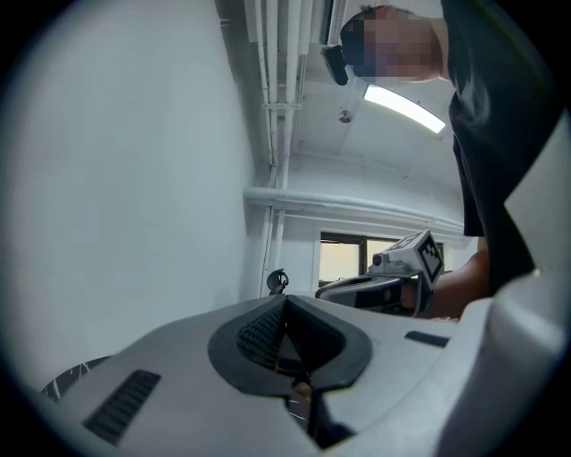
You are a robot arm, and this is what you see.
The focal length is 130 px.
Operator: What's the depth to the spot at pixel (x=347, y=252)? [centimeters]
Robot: 234.4
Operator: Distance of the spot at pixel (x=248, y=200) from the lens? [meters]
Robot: 1.830
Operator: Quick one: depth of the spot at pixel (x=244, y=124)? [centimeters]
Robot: 129.2
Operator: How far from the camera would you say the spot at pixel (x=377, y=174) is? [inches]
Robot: 89.5
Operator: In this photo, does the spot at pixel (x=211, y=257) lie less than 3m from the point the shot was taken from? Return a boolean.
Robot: true
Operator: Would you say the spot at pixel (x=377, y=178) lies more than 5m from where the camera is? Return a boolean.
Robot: false
